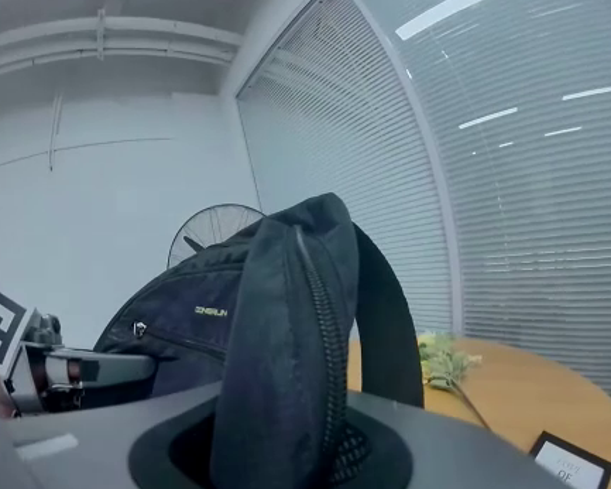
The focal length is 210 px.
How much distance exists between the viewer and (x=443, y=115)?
2.017 ft

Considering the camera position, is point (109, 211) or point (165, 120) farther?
point (165, 120)

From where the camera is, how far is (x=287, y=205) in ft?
4.079

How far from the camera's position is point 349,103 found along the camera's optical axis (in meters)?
0.859

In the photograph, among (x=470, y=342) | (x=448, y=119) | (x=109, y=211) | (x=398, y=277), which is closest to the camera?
(x=470, y=342)

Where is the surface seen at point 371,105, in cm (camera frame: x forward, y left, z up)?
(79.1, -27.1, 55.5)

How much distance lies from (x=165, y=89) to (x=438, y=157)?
1963mm

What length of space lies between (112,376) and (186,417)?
14.7 centimetres

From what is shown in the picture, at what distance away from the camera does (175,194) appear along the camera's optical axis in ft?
4.119

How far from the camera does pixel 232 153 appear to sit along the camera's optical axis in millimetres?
1537

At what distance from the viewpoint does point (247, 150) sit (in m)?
1.456

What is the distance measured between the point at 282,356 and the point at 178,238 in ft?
3.953

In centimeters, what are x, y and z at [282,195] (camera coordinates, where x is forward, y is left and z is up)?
(125.4, 12.9, 28.9)

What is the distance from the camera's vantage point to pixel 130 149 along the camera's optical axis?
44.75 inches

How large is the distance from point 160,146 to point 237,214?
2.915ft

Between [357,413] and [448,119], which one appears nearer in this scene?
[357,413]

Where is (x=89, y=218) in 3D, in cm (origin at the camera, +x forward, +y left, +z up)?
(91.6, 127.9, 21.2)

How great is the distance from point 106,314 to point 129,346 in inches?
48.10

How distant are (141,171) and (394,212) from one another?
4.896ft

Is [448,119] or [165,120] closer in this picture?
[448,119]

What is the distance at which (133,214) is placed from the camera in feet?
3.544

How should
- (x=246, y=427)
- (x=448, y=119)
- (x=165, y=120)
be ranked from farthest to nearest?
(x=165, y=120)
(x=448, y=119)
(x=246, y=427)

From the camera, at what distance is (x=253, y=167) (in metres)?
1.434
